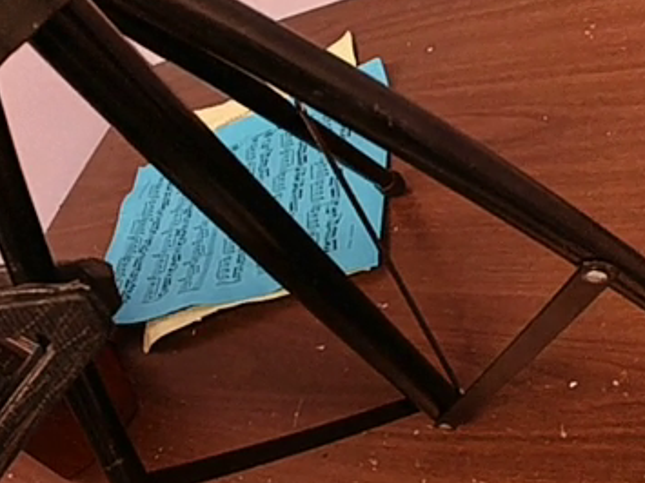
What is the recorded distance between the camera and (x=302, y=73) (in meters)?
0.122

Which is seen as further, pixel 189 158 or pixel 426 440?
pixel 426 440

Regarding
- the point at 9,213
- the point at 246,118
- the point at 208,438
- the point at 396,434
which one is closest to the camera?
the point at 9,213

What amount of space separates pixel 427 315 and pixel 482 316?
0.034 metres

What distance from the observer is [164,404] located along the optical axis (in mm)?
428

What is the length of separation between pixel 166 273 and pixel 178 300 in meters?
0.044

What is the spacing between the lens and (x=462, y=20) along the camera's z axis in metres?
0.509

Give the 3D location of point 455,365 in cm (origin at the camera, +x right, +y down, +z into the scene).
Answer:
(7.1, 6.7, 32.1)

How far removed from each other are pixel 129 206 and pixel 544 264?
17.54 inches

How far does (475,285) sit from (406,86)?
8.44 inches

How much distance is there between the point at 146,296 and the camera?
50.9 cm

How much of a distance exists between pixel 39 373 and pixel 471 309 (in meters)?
0.247

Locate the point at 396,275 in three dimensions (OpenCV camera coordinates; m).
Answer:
(0.046, 0.021, 0.379)

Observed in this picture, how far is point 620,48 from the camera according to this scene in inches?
15.25

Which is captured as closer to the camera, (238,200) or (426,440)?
(238,200)

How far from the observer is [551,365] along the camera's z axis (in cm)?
29.0

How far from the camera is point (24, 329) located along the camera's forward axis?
0.143 m

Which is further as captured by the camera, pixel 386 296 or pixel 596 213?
pixel 386 296

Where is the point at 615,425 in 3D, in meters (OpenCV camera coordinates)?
(0.135, 0.086, 0.254)

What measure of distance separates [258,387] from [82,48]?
29.9 centimetres

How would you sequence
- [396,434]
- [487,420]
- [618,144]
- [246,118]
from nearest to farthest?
1. [487,420]
2. [396,434]
3. [618,144]
4. [246,118]

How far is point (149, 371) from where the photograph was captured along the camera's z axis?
45.7cm

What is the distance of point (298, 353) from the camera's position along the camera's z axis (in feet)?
1.272
